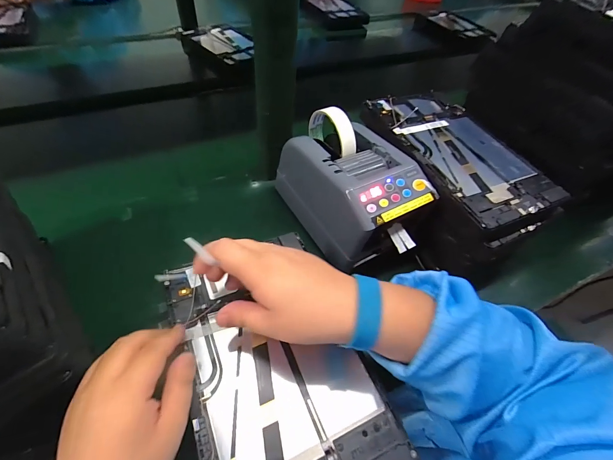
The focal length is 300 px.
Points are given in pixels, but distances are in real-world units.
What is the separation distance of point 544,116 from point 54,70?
4.588ft

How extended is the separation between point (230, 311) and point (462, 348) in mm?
174

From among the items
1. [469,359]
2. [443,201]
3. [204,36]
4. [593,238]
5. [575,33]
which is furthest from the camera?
[204,36]

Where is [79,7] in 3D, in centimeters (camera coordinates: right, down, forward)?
(-77.7, -76.1, 104.1)

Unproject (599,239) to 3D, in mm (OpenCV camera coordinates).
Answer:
(514, 17, 534)

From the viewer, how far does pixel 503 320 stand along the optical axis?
0.245m

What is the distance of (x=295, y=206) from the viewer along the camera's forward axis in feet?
1.484

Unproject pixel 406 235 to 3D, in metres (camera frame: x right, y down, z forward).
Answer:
(0.115, 0.006, 0.352)

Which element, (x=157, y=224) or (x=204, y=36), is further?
(x=204, y=36)

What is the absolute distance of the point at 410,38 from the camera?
1219 mm

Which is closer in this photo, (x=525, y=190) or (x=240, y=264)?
(x=240, y=264)

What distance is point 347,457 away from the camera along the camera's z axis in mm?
226

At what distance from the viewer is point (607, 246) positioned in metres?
0.516

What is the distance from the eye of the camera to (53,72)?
40.76 inches

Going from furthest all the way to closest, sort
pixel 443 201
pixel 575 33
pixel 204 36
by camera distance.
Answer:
1. pixel 204 36
2. pixel 575 33
3. pixel 443 201

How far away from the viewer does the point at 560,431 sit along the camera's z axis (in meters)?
0.190

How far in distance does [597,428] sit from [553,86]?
0.470 m

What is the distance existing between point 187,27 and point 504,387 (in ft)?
3.648

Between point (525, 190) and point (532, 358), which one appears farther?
point (525, 190)

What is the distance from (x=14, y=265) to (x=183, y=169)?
34.4 cm

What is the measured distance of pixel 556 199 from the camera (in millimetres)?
353

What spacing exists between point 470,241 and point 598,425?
187 millimetres

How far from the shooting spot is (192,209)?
47.8cm
